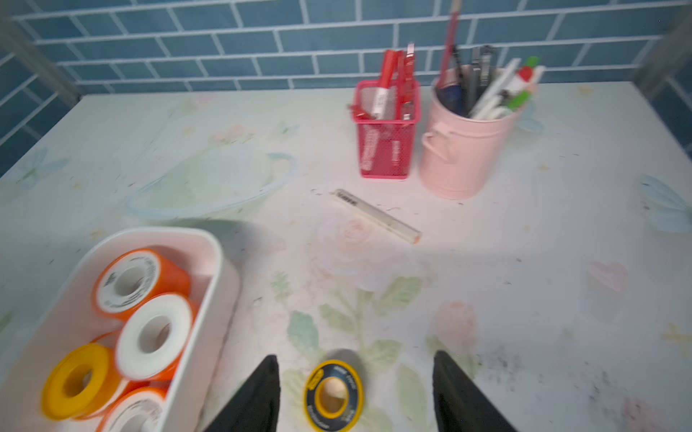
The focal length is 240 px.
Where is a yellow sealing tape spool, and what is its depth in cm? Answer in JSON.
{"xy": [83, 383], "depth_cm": 23.5}
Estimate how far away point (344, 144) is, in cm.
41.4
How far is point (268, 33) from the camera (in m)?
0.458
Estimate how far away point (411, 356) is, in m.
0.247
